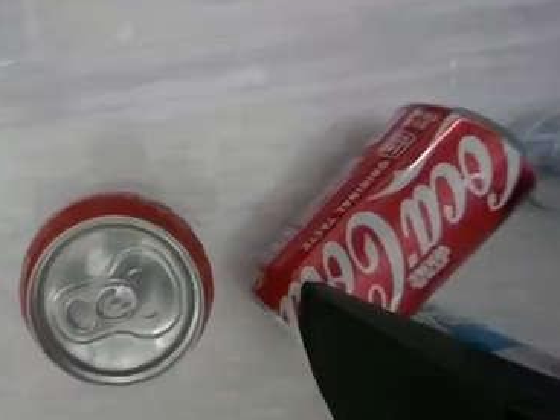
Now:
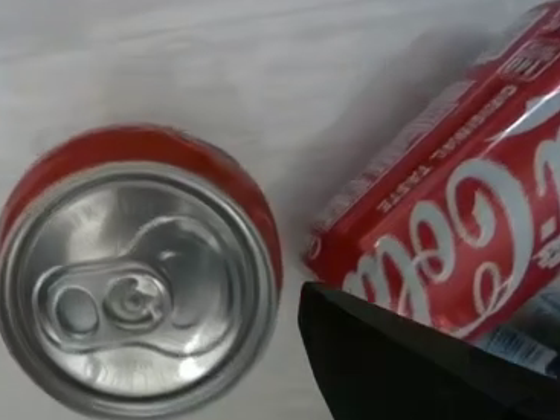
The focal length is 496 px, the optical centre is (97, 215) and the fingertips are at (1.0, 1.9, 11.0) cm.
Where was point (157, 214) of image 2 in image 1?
[128, 246]
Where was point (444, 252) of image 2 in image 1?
[346, 278]
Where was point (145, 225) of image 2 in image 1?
[119, 253]
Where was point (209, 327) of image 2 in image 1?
[166, 316]
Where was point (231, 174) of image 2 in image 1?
[173, 222]
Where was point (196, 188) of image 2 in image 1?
[152, 231]
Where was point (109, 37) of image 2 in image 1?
[92, 113]
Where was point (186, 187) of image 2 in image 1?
[146, 230]
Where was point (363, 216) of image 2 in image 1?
[292, 253]
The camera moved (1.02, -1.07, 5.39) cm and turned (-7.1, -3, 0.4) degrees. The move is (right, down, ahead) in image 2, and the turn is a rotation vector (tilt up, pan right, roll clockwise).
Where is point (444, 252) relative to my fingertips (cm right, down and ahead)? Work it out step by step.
Same point in image 1: (346, 278)
Lens distortion: small
With the camera's turn undone = (346, 278) rotated by (7.1, 3, -0.4) degrees = (378, 215)
Parallax in x = 378 − 444 = -66 px
Pixels from centre = 378 − 97 = 281 px
Depth = (focal length × move right − pixels from centre × move ahead) / parallax = (496 × 1.02 − 281 × 5.39) / (-66) = (505.92 − 1514.59) / (-66) = -1008.67 / (-66) = 15.3 cm
Right of the camera ≈ 10.9 cm
Down from the camera ≈ 1.2 cm
Offset = (right, down, depth) − fingertips = (10.9, 1.2, 15.3) − (1.0, 1.9, 11.0) = (9.9, -0.7, 4.3) cm
Between the fingers? no
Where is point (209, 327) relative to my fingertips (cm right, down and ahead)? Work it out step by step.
Same point in image 1: (166, 316)
Lens distortion: small
With the camera's turn undone = (166, 316) rotated by (7.1, 3, -0.4) degrees = (192, 253)
Parallax in y = 253 − 327 = -74 px
Pixels from centre = 253 − 215 = 38 px
Depth = (focal length × move down − pixels from centre × move ahead) / parallax = (496 × (-1.07) − 38 × 5.39) / (-74) = (-530.72 − 204.82) / (-74) = -735.54 / (-74) = 9.9 cm
Right of the camera = (x − centre x) × depth / focal length = (209 − 97) × 9.9 / 496 = 2.2 cm
Down from the camera = (y − centre y) × depth / focal length = (327 − 215) × 9.9 / 496 = 2.2 cm
Offset = (right, down, depth) − fingertips = (2.2, 2.2, 9.9) − (1.0, 1.9, 11.0) = (1.2, 0.3, -1.1) cm
Between the fingers? yes
